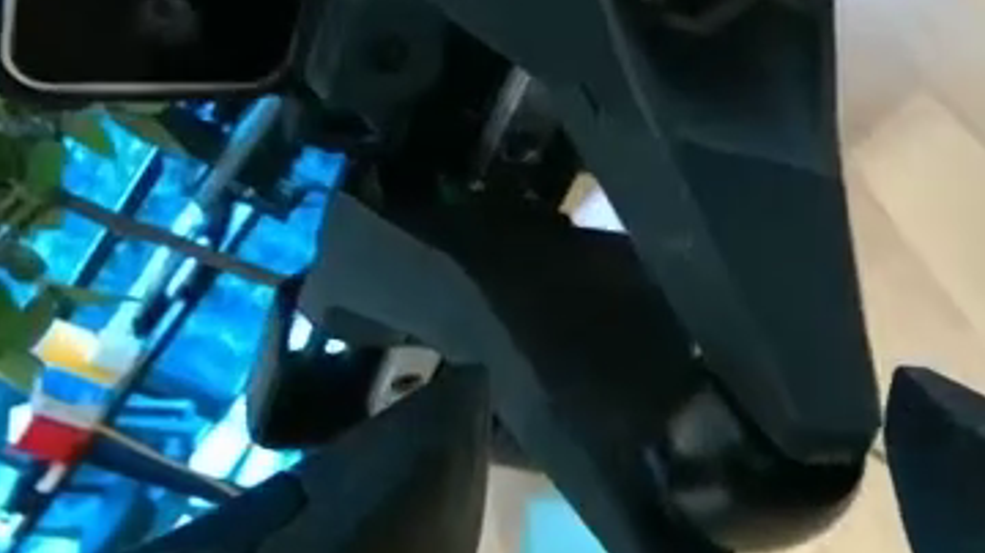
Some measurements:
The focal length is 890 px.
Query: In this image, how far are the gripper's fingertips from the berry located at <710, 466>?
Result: Around 1.2 centimeters
